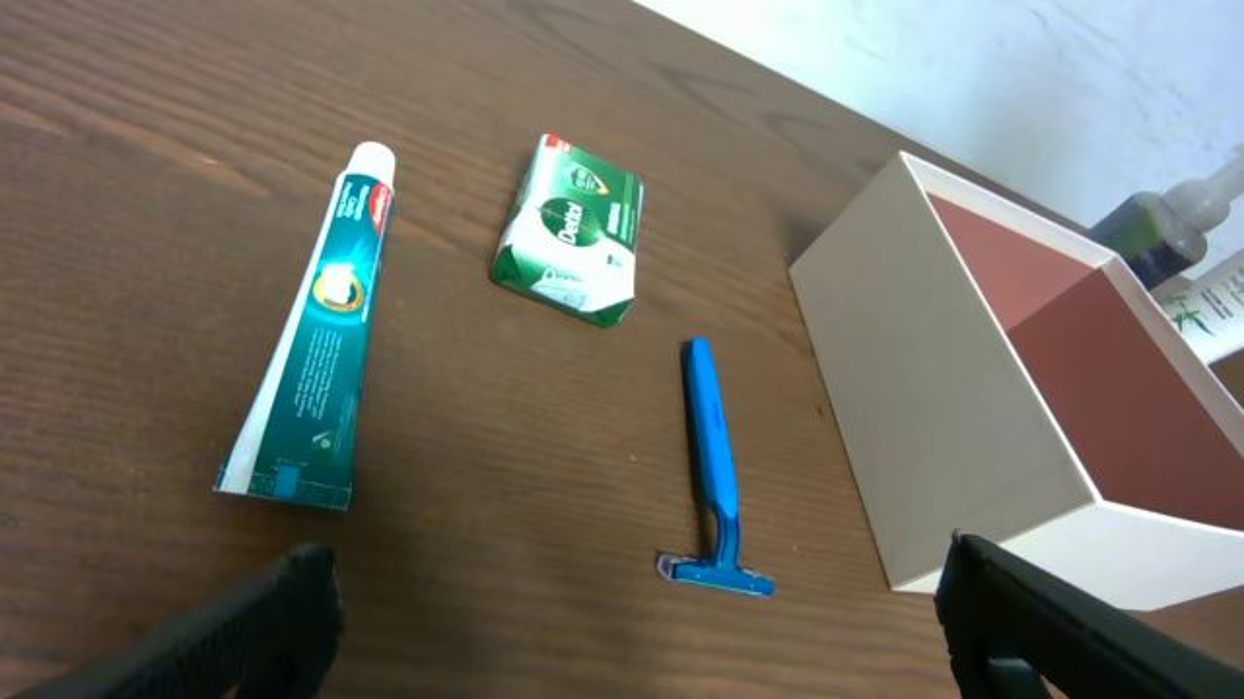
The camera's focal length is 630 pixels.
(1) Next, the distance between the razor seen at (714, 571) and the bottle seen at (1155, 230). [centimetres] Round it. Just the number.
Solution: 51
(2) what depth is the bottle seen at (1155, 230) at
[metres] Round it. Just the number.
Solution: 0.49
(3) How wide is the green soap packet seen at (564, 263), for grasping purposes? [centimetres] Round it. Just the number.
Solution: 5
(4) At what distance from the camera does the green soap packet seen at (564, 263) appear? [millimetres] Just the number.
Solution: 254
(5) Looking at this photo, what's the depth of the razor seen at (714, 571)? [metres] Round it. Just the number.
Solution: 0.22
